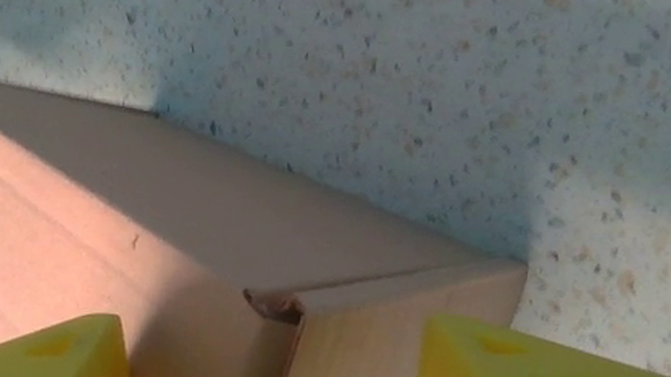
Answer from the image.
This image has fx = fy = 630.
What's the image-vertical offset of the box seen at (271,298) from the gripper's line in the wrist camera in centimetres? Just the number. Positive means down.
-1.1
